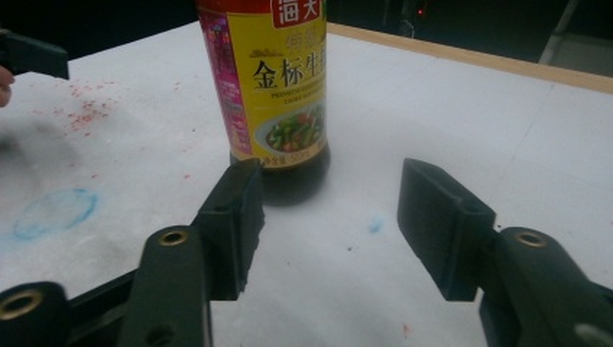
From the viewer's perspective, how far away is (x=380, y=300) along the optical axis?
154 mm

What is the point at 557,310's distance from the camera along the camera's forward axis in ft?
0.16

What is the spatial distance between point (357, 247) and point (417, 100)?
18.5 cm

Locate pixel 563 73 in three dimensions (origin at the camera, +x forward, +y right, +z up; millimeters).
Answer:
(371, 306, 119)

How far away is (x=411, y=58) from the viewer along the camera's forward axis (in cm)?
37.9

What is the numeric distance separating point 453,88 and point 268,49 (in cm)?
24.7

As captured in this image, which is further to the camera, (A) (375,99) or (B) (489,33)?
(B) (489,33)

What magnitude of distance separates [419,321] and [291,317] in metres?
0.06

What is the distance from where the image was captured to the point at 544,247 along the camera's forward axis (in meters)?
0.07

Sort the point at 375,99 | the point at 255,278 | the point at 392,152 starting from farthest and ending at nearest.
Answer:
the point at 375,99 → the point at 392,152 → the point at 255,278

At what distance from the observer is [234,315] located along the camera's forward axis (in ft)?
0.50

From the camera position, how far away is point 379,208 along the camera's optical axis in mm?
199

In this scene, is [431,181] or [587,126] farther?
[587,126]

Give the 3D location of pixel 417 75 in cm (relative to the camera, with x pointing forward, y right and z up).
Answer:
(34.2, 12.1, 10.6)

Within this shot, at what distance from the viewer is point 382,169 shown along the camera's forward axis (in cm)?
22.7

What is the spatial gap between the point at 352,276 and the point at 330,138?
0.13 meters

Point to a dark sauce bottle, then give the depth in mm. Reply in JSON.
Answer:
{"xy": [271, 93], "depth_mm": 149}

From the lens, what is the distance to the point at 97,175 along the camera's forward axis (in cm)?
23.7
